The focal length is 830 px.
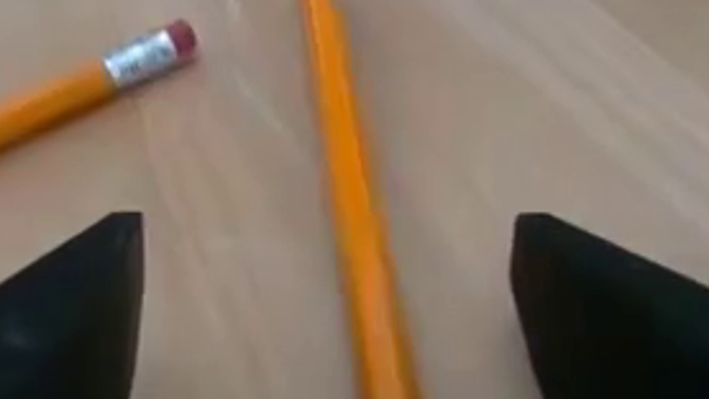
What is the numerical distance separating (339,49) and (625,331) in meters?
0.083

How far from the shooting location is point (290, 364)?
0.114 m

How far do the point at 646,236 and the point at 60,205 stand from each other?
9.2cm

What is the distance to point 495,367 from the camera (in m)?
0.113

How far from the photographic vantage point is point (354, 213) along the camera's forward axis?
0.126 m

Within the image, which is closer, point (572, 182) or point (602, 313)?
point (602, 313)

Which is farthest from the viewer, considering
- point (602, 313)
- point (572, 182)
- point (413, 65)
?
point (413, 65)

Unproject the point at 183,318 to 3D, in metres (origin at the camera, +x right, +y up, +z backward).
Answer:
(-0.025, -0.017, -0.119)

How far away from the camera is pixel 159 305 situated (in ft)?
0.397

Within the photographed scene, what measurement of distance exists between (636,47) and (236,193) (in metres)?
0.079

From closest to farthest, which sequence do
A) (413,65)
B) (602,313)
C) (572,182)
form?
1. (602,313)
2. (572,182)
3. (413,65)

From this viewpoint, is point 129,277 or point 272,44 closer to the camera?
point 129,277

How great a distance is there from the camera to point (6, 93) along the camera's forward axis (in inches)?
6.19

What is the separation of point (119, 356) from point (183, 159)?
5.7 centimetres

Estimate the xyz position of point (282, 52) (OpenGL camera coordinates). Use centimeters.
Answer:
(-1.4, 2.9, -16.2)

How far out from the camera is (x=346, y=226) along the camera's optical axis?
0.410ft

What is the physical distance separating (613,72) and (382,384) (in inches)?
3.05

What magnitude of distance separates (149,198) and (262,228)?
2.1 cm

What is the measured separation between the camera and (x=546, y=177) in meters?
0.136

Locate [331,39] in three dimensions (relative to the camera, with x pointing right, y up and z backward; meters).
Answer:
(-0.005, 0.030, -0.154)

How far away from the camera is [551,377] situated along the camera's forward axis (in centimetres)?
10.2

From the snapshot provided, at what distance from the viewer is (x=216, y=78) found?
0.515 feet
